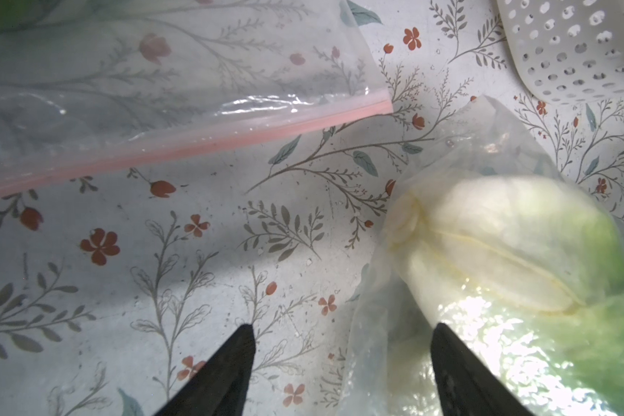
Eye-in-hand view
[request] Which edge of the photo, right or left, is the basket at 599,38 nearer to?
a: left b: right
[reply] b
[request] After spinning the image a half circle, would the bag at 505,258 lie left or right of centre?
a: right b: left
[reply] b
